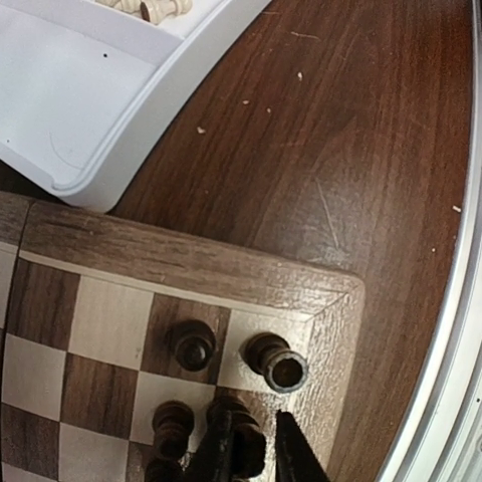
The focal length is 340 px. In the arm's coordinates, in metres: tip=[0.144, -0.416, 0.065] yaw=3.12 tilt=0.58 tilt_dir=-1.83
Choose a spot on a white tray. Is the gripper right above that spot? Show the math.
White tray: at (67, 87)
Where the gripper would land: (255, 425)
Error right in the image: about -0.091 m
Error up in the image: about 0.141 m
Image right, in the arm's axes = (cos(yaw), sin(yaw)) = (cos(3.12), sin(3.12)) = (-1.000, 0.022)
Image up, in the arm's axes = (-sin(yaw), cos(yaw)) = (-0.022, -1.000)
Move = error right * image right + error up * image up = -0.091 * (-1.000, 0.022) + 0.141 * (-0.022, -1.000) = (0.088, -0.143) m
Target = tip + move = (0.144, -0.416) + (0.088, -0.143) = (0.232, -0.559) m
Distance to move = sqrt(0.088^2 + (-0.143)^2) = 0.168 m
Lined up (within 0.02 m)? 0.168 >= 0.02, so no
